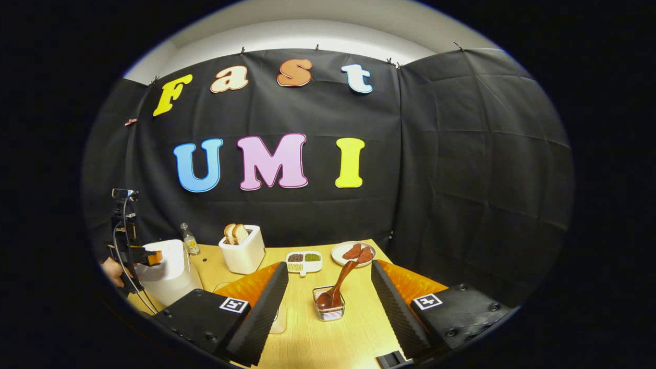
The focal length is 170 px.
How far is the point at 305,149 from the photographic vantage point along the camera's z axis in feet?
2.752

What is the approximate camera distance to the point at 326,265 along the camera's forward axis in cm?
60.9

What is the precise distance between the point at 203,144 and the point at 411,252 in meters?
1.414

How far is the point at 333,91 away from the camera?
0.827 metres

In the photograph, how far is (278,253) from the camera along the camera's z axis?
2.288 feet

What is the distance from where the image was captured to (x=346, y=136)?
0.876 meters

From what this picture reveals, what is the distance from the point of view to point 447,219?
26.90 inches

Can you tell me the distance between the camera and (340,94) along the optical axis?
2.743 ft

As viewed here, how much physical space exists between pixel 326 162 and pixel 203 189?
27.90 inches

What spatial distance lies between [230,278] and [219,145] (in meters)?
0.736

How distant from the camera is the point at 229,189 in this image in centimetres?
77.5

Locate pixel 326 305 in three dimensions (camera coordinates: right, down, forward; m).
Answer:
(-0.002, 0.351, 0.319)

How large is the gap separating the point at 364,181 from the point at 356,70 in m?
0.829

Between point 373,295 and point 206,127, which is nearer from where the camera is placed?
point 373,295

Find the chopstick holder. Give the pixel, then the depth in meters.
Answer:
(329,305), 0.320 meters

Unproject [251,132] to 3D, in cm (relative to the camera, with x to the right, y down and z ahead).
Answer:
(-39.7, -31.0, 76.7)

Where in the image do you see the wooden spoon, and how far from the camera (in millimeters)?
(339,285), 370 millimeters

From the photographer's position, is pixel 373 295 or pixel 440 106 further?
pixel 440 106

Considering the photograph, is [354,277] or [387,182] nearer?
[354,277]
